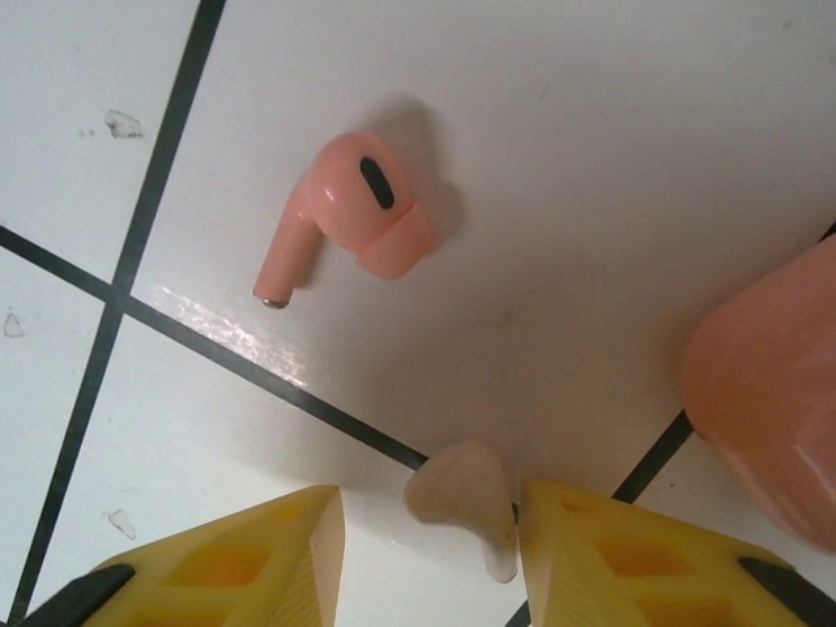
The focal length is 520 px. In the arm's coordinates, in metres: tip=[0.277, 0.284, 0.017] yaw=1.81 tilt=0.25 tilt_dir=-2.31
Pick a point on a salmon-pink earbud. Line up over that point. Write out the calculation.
Salmon-pink earbud: at (346, 216)
Spot straight below the gripper: (429, 505)
Offset right in the picture ≈ -0.009 m
Offset up in the picture ≈ 0.053 m
Picture right, in the arm's axes = (cos(yaw), sin(yaw)) = (cos(1.81), sin(1.81)) = (-0.237, 0.972)
Picture up, in the arm's axes = (-sin(yaw), cos(yaw)) = (-0.972, -0.237)
Move = offset right × picture right + offset up × picture up = -0.009 × (-0.237, 0.972) + 0.053 × (-0.972, -0.237) = (-0.049, -0.021) m
Goal = tip + move = (0.277, 0.284) + (-0.049, -0.021) = (0.228, 0.263) m
Length of the move = √((-0.049)² + (-0.021)²) = 0.053 m
Lined up already (within 0.02 m)? 0.053 ≥ 0.02, so no
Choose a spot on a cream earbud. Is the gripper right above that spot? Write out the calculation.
Cream earbud: at (460, 503)
Spot straight below the gripper: (429, 505)
Offset right in the picture ≈ 0.007 m
Offset up in the picture ≈ 0.001 m
Picture right, in the arm's axes = (cos(yaw), sin(yaw)) = (cos(1.81), sin(1.81)) = (-0.237, 0.972)
Picture up, in the arm's axes = (-sin(yaw), cos(yaw)) = (-0.972, -0.237)
Move = offset right × picture right + offset up × picture up = 0.007 × (-0.237, 0.972) + 0.001 × (-0.972, -0.237) = (-0.003, 0.007) m
Goal = tip + move = (0.277, 0.284) + (-0.003, 0.007) = (0.274, 0.291) m
Length of the move = √((-0.003)² + 0.007²) = 0.008 m
Lined up (within 0.02 m)? 0.008 < 0.02, so yes
